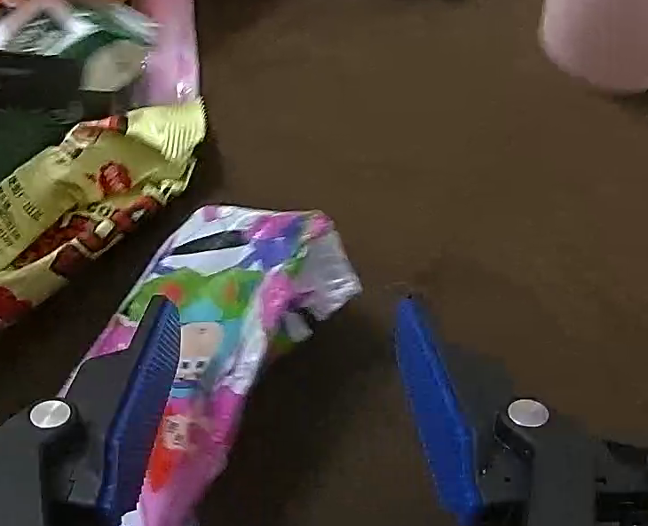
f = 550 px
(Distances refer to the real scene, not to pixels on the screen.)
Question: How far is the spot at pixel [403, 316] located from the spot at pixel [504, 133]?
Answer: 8.6 cm

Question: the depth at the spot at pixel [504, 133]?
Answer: 16.9 cm

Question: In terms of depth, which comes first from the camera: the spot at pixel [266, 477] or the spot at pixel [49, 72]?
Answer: The spot at pixel [266, 477]

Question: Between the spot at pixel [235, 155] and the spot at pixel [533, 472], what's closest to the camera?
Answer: The spot at pixel [533, 472]

